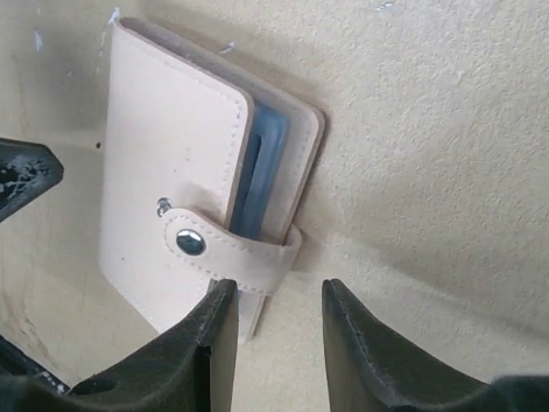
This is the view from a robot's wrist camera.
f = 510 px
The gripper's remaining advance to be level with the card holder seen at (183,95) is 46 mm.
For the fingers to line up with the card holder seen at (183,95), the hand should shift 29 mm left.
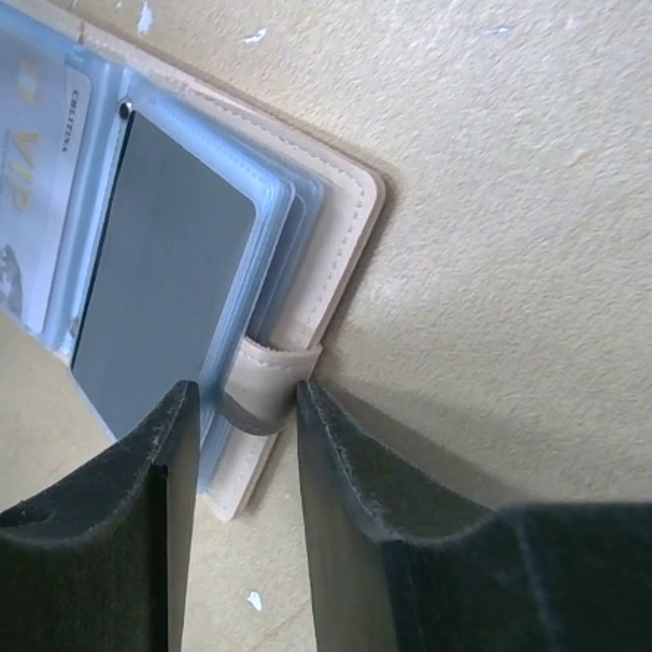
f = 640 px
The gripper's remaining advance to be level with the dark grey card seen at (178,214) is 35 mm.
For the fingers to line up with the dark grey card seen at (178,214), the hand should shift 16 mm left.
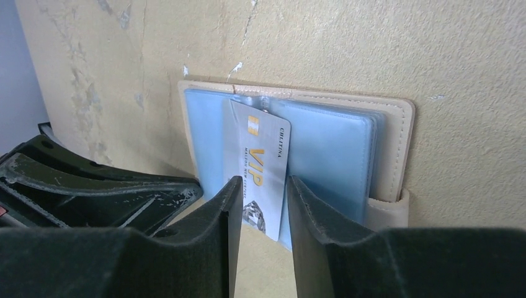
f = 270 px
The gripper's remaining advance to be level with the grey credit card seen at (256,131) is 28 mm.
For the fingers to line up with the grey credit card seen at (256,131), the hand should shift 5 mm left.
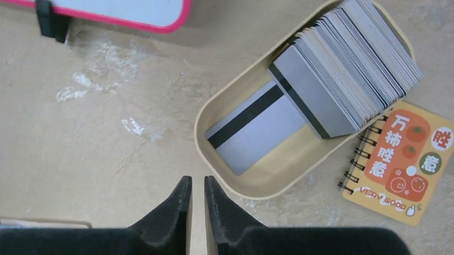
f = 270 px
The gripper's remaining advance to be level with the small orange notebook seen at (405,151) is 76 mm.
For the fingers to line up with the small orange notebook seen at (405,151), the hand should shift 194 mm right.
